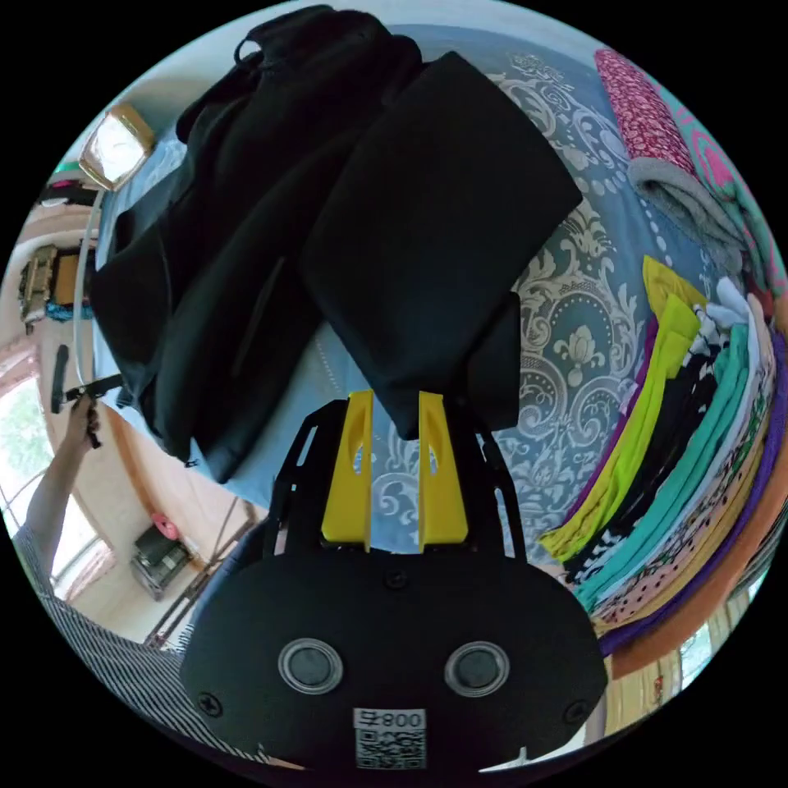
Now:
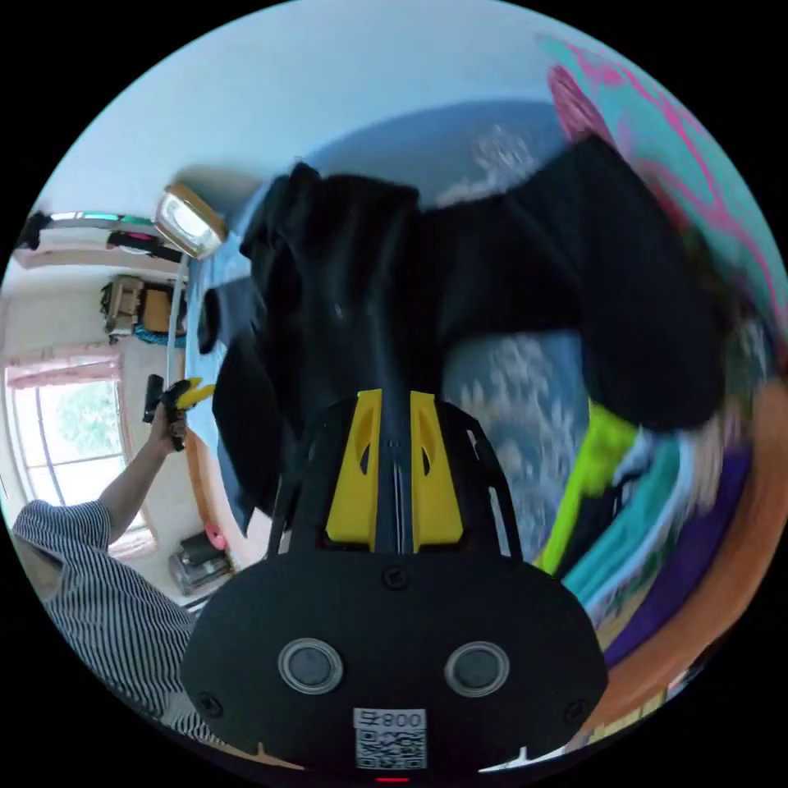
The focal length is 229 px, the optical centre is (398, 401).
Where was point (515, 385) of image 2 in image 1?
[582, 252]
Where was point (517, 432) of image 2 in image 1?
[587, 309]
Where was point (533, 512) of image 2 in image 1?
[598, 413]
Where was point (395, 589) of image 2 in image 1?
on the gripper
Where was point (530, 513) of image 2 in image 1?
[596, 414]
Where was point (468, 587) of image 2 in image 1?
on the gripper
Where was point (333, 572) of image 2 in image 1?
on the gripper
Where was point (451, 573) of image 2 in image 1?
on the gripper
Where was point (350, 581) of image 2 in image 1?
on the gripper
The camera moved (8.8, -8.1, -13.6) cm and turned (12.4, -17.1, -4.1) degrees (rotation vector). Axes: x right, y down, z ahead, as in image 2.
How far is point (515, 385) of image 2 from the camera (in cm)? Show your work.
Same point in image 1: (582, 252)
Lens distortion: too large to triangulate
Depth ≈ 25.1 cm
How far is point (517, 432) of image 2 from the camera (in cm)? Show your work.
Same point in image 1: (587, 309)
Lens distortion: too large to triangulate
Depth ≈ 25.5 cm
